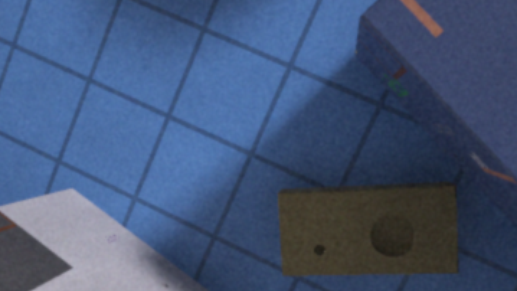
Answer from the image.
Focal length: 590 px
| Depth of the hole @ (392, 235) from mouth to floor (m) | 0.005 |
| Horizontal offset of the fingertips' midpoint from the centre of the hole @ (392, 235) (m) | 0.040 |
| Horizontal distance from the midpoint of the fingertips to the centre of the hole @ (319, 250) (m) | 0.016 |
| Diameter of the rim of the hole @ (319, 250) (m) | 0.004 |
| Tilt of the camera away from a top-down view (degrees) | 9 |
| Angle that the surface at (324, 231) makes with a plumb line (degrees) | 90 |
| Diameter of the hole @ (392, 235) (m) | 0.017 |
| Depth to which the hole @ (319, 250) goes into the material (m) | 0.003 |
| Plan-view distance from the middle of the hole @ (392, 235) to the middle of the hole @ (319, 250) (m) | 0.028 |
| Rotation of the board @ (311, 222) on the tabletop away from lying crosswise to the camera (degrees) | 4 |
